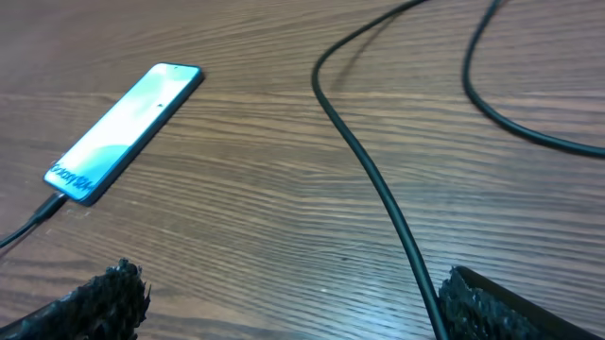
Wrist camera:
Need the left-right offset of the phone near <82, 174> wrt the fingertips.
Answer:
18.0 cm left or so.
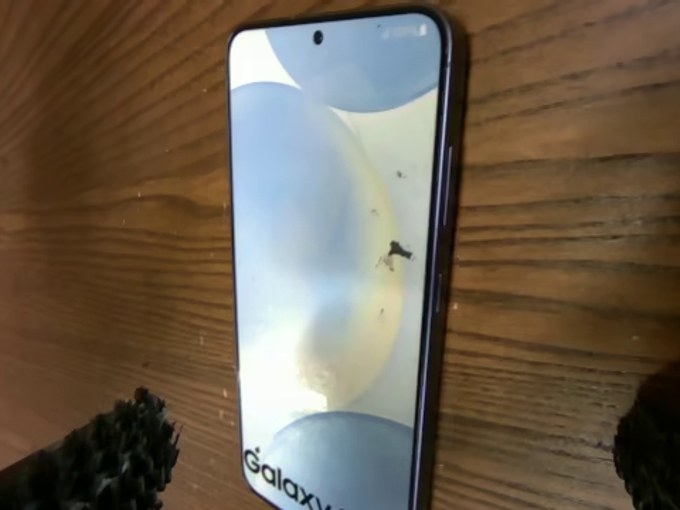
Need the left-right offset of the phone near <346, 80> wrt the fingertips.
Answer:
1.6 cm left or so.
